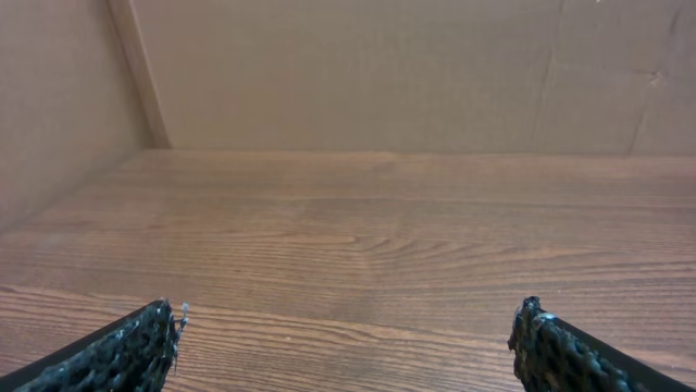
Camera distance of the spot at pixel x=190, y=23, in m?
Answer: approximately 0.588 m
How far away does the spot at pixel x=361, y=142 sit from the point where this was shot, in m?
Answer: approximately 0.631 m
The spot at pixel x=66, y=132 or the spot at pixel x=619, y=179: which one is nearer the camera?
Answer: the spot at pixel x=619, y=179
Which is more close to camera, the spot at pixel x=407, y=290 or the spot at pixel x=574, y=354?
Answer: the spot at pixel x=574, y=354
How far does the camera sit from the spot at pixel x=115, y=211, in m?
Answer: approximately 0.504 m
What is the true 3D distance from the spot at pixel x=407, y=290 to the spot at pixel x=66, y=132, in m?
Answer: approximately 0.590 m
